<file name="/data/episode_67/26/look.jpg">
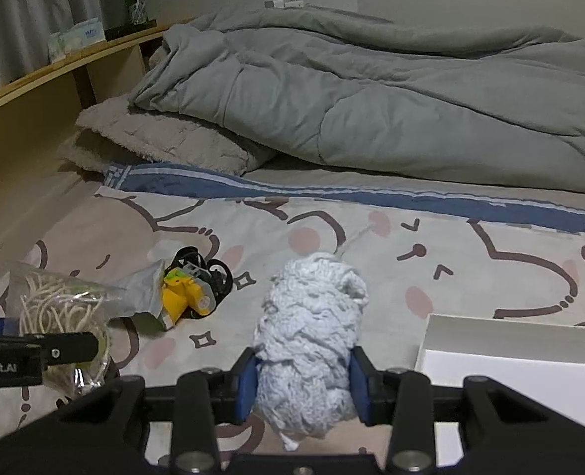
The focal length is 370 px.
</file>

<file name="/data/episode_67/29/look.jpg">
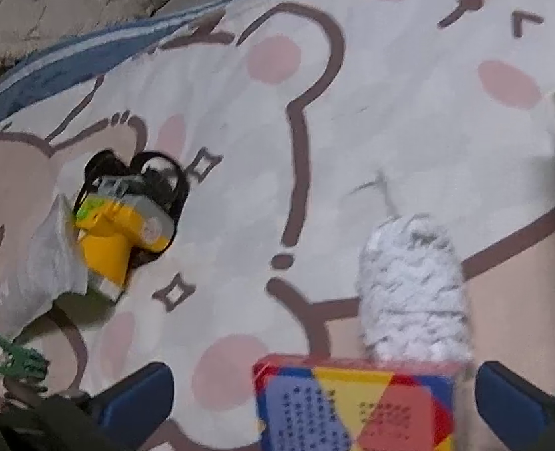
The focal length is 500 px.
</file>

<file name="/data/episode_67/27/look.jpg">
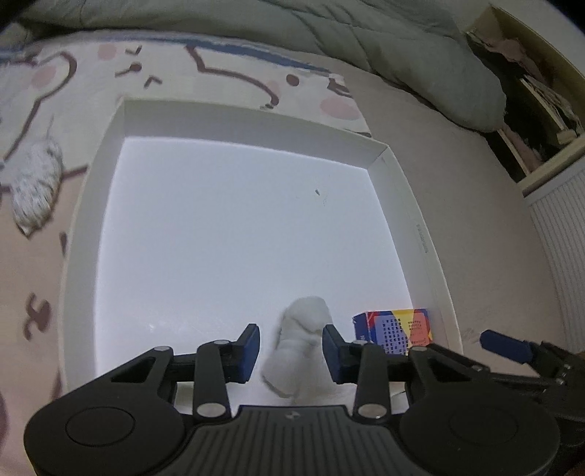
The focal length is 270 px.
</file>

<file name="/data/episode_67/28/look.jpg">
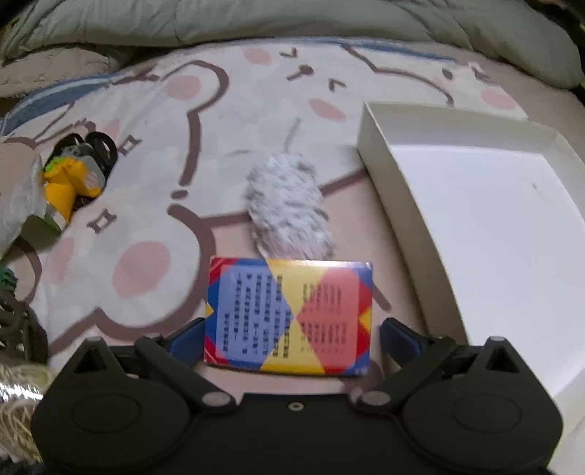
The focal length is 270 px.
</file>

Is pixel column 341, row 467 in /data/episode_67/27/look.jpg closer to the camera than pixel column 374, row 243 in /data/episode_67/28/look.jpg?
Yes.
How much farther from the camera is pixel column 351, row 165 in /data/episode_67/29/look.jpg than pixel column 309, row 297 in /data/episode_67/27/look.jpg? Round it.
9 centimeters.
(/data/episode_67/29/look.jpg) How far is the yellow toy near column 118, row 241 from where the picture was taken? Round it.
33 centimeters.
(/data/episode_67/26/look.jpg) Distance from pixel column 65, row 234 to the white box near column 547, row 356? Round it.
73 centimeters.
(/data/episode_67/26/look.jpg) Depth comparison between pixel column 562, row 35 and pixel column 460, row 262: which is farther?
Pixel column 562, row 35.
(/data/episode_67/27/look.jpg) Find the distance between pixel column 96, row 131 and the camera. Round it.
21 centimeters.
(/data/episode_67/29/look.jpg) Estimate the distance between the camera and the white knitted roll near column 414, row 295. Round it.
20 centimeters.
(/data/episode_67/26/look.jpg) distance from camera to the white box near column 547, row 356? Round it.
29 centimeters.
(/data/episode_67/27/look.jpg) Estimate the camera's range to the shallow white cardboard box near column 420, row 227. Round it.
28 centimeters.
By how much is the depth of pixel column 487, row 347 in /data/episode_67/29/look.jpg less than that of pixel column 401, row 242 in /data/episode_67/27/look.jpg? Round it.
10 centimeters.
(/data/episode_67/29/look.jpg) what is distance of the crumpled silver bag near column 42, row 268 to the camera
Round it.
32 centimeters.
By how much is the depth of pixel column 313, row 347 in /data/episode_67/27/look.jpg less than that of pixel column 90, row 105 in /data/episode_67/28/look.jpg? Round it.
7 centimeters.
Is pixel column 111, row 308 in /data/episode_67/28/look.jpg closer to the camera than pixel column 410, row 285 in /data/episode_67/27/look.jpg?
Yes.
